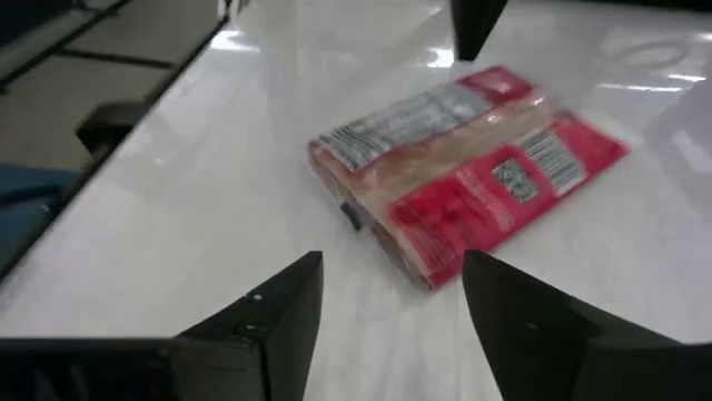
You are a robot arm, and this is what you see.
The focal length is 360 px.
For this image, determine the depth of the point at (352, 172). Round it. ~18cm
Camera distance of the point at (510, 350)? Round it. ~8cm
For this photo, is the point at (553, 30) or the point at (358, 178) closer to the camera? The point at (358, 178)
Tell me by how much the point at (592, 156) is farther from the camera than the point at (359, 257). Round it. ~3cm
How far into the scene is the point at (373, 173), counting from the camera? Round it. ~18cm
